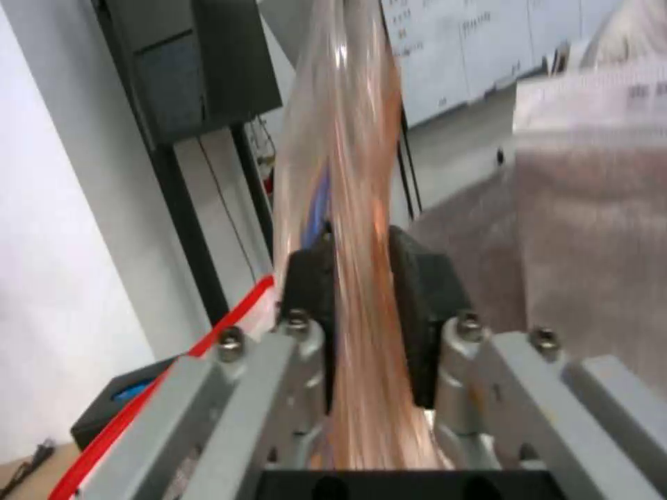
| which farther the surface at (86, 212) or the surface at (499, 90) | The surface at (499, 90) |
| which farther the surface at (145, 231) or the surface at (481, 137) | The surface at (481, 137) |
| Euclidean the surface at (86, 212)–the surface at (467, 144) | 8.4 ft |
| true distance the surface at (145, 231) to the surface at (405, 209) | 7.2 ft |
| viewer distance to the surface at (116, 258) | 2.3 ft |
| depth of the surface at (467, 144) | 8.6 ft |
